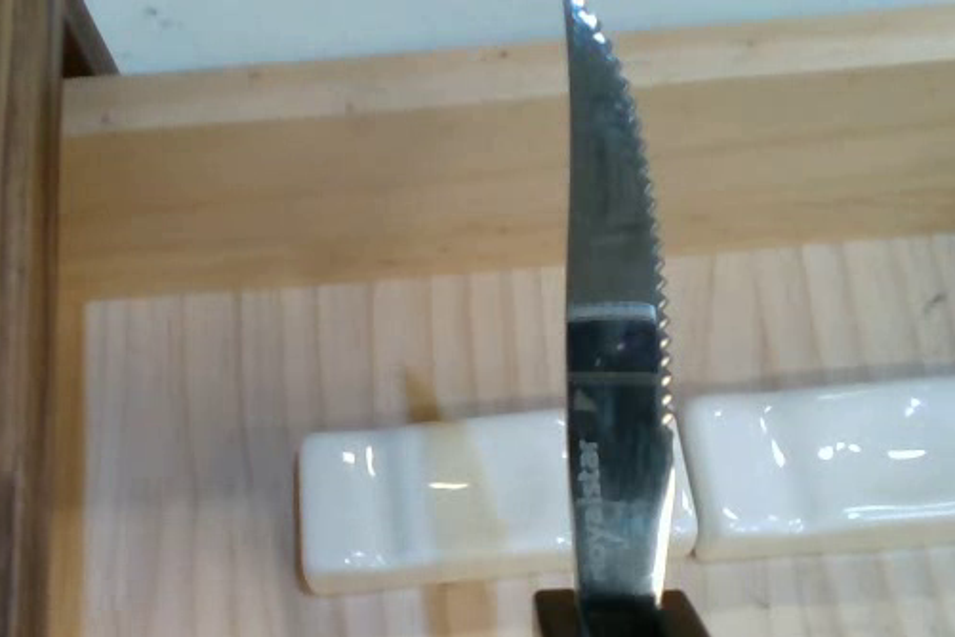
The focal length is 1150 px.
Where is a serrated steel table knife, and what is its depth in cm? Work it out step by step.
Position in the image: (620, 420)
Edge pixels: (569, 371), (666, 369)
Span in pixels = √((666 − 569)² + (371 − 369)²) = 97 px
Actual span ≈ 1.4 cm
Distance from the camera = focal length × actual span / span in pixels = 1150 × 1.4 / 97 = 16.6 cm
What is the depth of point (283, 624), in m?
0.324
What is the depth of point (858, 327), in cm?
33.7
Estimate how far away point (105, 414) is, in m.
0.343
